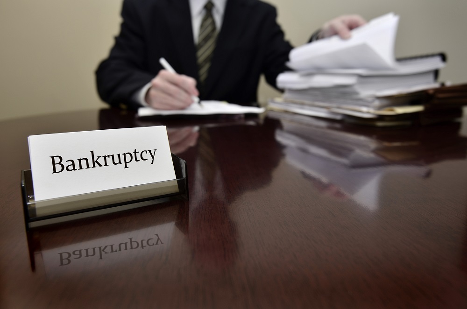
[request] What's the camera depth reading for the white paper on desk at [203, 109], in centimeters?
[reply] 81.2 centimetres.
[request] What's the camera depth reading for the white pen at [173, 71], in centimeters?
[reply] 81.6 centimetres.
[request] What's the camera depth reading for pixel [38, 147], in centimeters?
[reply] 33.8 centimetres.
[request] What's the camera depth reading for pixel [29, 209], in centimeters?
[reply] 33.3 centimetres.
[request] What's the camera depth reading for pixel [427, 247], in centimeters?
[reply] 31.9 centimetres.
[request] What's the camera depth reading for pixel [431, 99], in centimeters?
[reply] 68.3 centimetres.
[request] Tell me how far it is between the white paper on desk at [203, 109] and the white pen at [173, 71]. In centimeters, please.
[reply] 10.2 centimetres.
